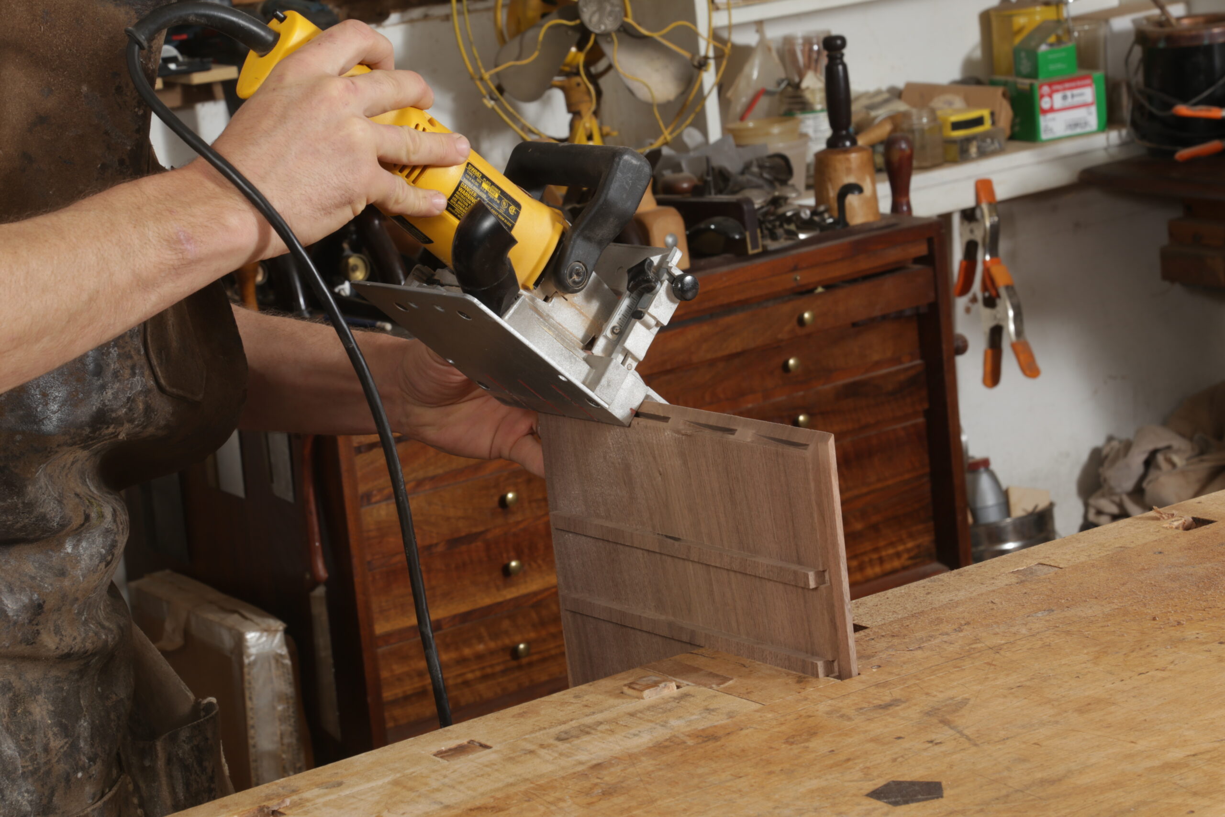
> Figure out whether the green cardboard box at (x=1056, y=106) or the point at (x=494, y=542) is nearer the camera.
point at (x=494, y=542)
> the depth at the orange handled tool at (x=992, y=287), in centimetres?
209
> Calculate the distance from the green cardboard box at (x=1056, y=106) to the orange handled tool at (x=992, y=287). [centimetres]
26
> Report the point-to-point distance between the point at (x=494, y=542) and the point at (x=353, y=683). [centimetres]
18
> Looking at this photo, what's the depth of the point at (x=353, y=683), in centimetres?
173
> If I'm looking through this camera, how far away is the point at (x=880, y=344), in centimetres?
190
> Let me know the depth of the point at (x=1165, y=638). [centimetres]
113
